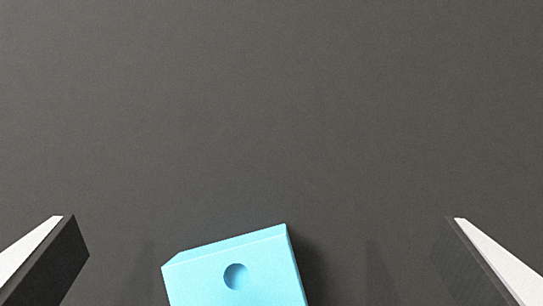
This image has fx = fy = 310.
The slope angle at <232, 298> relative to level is 0°.
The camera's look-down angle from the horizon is 87°.
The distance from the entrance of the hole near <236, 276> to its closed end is 5 millimeters.
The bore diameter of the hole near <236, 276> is 11 millimeters.
